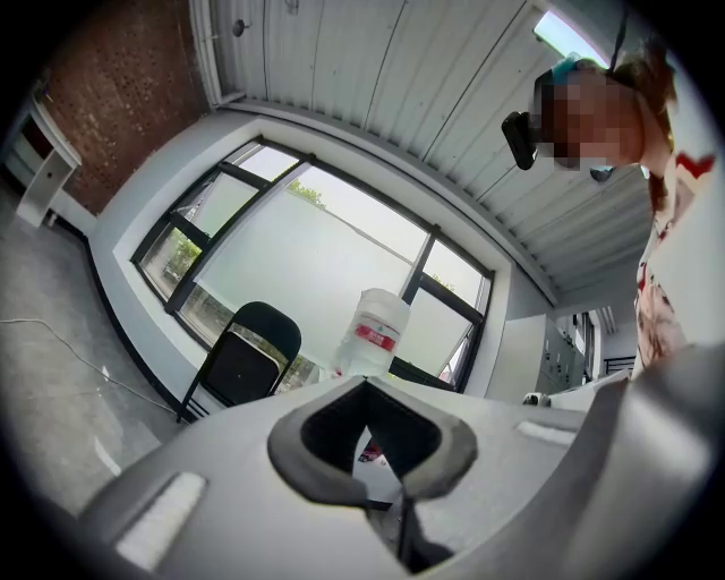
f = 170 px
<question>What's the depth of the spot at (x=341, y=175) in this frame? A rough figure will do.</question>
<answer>1.7 meters</answer>
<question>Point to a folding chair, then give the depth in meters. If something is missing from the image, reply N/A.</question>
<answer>(x=245, y=363), 0.8 meters</answer>
